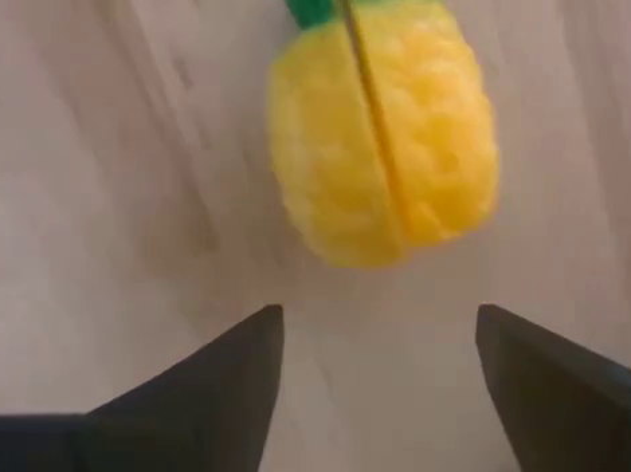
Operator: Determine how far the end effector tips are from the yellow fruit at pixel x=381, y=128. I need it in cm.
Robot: roughly 5.0 cm
